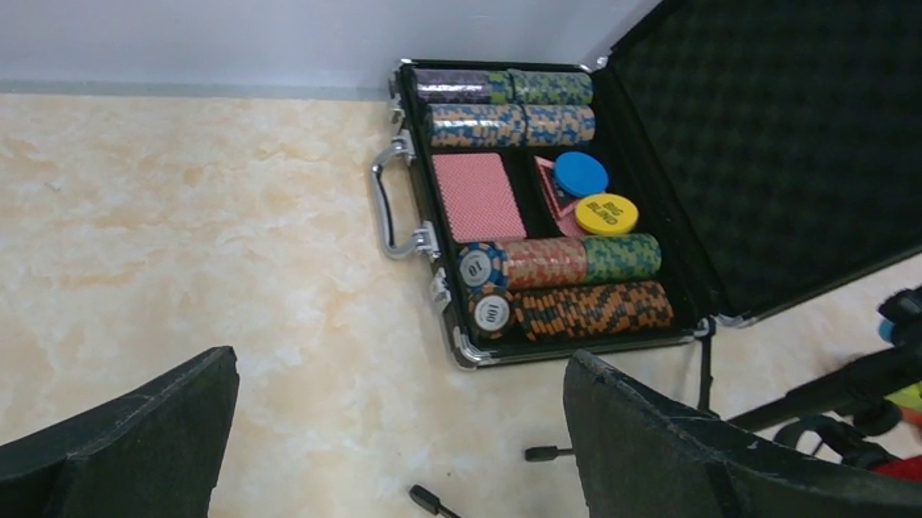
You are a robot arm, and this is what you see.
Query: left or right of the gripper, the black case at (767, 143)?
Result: Right
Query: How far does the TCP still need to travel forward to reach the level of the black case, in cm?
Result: 29 cm
